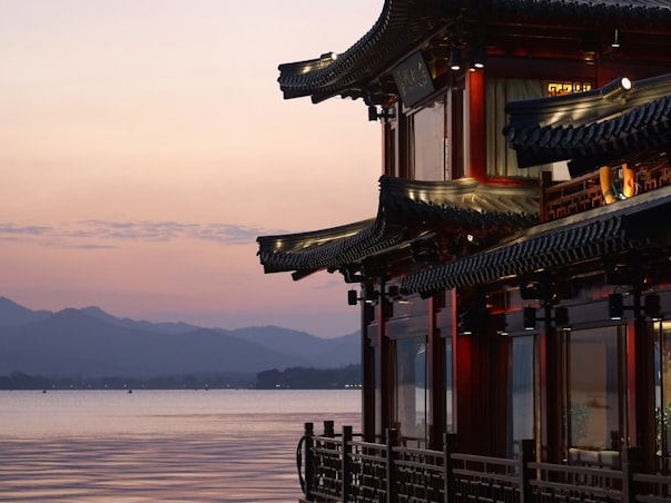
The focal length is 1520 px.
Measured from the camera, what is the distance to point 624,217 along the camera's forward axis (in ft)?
43.7

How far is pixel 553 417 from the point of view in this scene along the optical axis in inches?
682

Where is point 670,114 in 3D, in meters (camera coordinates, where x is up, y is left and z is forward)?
(1.06, -2.58, 11.58)

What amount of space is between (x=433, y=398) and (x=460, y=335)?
4.58 feet

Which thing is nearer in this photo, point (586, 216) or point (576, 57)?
point (586, 216)

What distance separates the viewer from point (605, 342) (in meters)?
16.3

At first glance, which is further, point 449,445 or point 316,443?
point 316,443

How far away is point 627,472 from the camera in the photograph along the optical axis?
11.7m

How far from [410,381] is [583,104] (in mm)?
9395

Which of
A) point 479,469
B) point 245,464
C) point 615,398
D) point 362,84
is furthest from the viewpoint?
point 245,464

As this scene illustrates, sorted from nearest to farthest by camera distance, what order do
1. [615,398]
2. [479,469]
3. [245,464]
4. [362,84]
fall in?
[615,398] → [479,469] → [362,84] → [245,464]

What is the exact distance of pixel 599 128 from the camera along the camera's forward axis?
1286 centimetres

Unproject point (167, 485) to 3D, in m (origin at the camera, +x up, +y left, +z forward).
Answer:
(-6.50, 4.66, 42.37)

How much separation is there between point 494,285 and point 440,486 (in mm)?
3118

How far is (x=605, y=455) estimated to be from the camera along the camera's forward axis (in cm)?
1615

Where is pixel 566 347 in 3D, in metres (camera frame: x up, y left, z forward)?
(-1.10, -2.65, 17.29)

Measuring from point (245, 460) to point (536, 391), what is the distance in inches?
1567

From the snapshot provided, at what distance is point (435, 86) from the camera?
68.2 feet

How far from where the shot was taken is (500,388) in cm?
1941

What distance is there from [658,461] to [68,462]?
141 ft

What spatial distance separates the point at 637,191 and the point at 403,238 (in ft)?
17.2

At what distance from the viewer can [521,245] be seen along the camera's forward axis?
1600 centimetres
